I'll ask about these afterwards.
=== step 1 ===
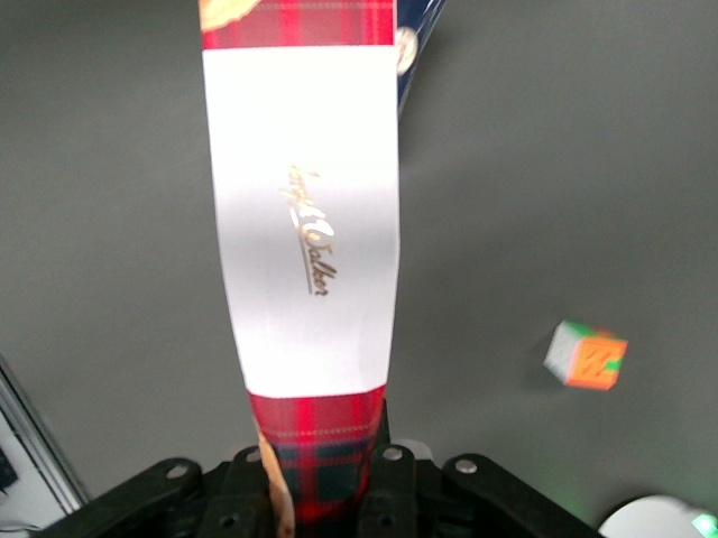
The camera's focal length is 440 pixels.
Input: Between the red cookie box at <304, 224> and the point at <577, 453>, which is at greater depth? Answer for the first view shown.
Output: The point at <577, 453>
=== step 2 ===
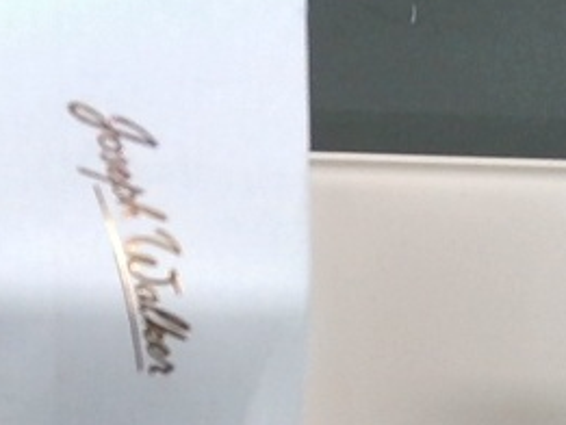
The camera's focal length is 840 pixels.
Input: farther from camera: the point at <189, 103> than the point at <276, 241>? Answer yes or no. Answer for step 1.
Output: Yes
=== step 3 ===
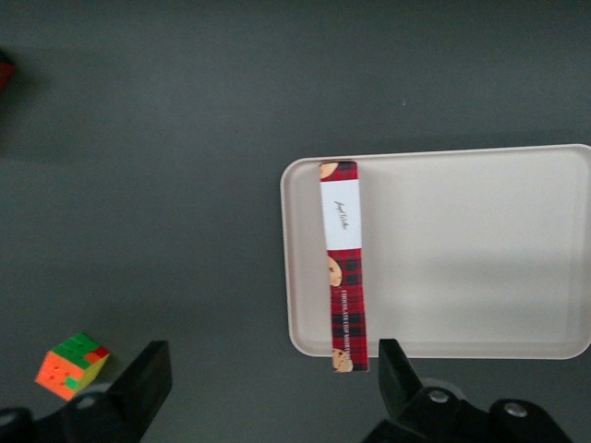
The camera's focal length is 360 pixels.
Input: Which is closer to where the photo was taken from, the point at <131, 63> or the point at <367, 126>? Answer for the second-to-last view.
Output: The point at <131, 63>
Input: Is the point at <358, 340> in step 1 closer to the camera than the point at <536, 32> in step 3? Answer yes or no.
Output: Yes
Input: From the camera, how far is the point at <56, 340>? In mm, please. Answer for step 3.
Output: Around 526 mm
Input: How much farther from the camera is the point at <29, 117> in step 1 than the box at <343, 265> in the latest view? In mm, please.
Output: 81 mm
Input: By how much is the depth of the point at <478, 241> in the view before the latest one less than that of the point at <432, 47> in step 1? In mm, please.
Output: 74 mm
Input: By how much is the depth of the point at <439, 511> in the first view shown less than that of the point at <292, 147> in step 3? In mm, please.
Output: 336 mm
